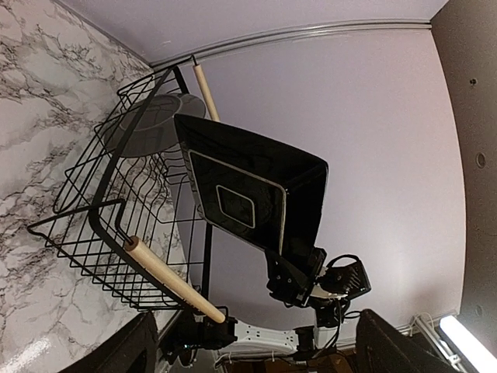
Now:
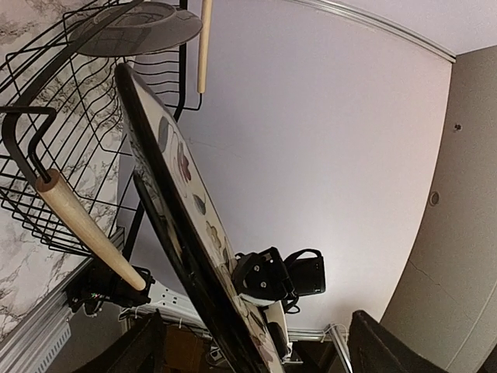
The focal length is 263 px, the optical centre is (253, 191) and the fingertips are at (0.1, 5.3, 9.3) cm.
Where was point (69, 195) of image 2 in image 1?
[148, 250]
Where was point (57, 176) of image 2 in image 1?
[137, 240]
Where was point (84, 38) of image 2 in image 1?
[121, 145]
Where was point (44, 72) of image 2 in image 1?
[105, 177]
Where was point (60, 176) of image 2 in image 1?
[139, 240]
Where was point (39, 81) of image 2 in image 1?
[104, 183]
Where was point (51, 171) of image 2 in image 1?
[133, 237]
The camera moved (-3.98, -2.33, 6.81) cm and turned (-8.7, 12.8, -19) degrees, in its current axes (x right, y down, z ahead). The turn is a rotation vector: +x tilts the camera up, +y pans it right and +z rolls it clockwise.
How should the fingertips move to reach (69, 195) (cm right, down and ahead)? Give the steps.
In image 1: (148, 250)
Lens distortion: significant, but it mostly cancels in the depth
Without the rotation = (148, 250) rotated by (8.7, -12.8, 19) degrees = (66, 163)
Shift in y = 163 − 195 = -32 px
Pixels from centre = 163 − 191 = -28 px
Depth = (focal length × move down − pixels from centre × move ahead) / shift = (263 × (-2.33) − (-28) × 6.81) / (-32) = (-612.79 − (-190.68)) / (-32) = -422.11 / (-32) = 13.2 cm
Right of the camera ≈ -11.1 cm
Down from the camera ≈ 0.2 cm
From the fingertips = (right, down, depth) − fingertips = (-11.1, 0.2, 13.2) − (0.1, 5.3, 9.3) = (-11.2, -5.1, 3.9) cm
Between the fingers? no
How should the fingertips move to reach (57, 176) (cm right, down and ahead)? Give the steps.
In image 1: (137, 240)
Lens distortion: too large to triangulate
Depth ≈ 12.3 cm
Right of the camera ≈ -11.4 cm
Down from the camera ≈ -0.9 cm
From the fingertips = (right, down, depth) − fingertips = (-11.4, -0.9, 12.3) − (0.1, 5.3, 9.3) = (-11.5, -6.2, 3.0) cm
Between the fingers? no
